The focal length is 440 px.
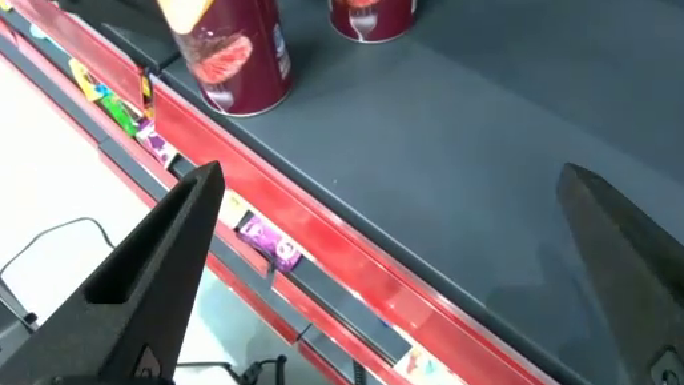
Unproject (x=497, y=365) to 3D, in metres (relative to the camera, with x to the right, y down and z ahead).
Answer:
(0.075, 0.084, 0.209)

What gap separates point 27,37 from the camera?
3.229 ft

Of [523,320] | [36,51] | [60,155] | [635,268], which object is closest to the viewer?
[635,268]

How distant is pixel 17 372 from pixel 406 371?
0.58 metres

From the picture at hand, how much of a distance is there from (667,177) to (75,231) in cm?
145.1

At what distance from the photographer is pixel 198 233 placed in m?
0.11

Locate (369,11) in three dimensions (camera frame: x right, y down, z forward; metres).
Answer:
(0.019, -0.121, 0.293)

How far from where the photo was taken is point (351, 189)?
0.846 ft

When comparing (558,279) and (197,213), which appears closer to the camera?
(197,213)

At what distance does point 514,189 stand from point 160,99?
250 millimetres

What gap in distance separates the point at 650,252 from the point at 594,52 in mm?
271

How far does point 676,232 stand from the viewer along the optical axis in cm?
23.4

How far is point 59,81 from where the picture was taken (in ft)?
3.15

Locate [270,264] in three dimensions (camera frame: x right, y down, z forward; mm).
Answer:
(-109, 113, 688)

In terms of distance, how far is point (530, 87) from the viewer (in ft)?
0.96

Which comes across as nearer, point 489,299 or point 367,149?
point 489,299

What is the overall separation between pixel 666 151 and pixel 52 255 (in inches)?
58.07

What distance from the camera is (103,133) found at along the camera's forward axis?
4.412ft

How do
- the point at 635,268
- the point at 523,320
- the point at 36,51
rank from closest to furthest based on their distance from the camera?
the point at 635,268 < the point at 523,320 < the point at 36,51

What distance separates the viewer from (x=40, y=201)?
1358 mm

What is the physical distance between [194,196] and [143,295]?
3.1 cm

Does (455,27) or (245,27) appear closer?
(245,27)

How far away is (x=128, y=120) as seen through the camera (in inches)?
33.34
